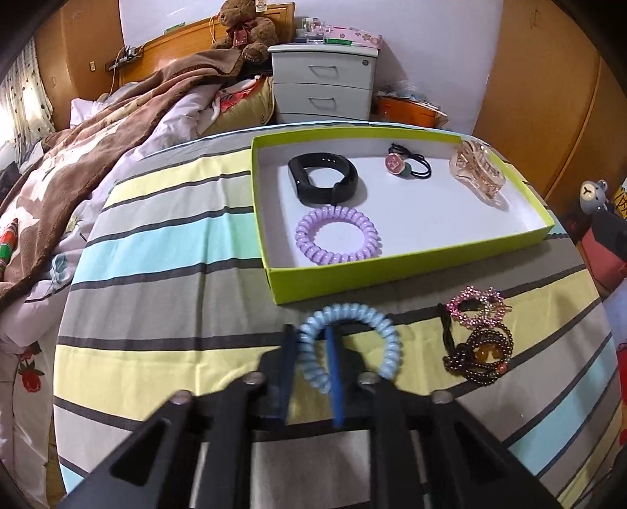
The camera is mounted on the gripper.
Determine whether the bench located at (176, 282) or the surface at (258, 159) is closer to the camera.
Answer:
the bench located at (176, 282)
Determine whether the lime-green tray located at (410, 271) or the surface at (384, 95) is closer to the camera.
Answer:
the lime-green tray located at (410, 271)
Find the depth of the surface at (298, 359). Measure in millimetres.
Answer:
117 mm
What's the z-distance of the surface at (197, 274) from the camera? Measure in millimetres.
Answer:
146 mm
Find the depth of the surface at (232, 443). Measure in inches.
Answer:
1.9 in
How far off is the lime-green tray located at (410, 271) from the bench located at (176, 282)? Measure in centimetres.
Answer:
14.9 cm
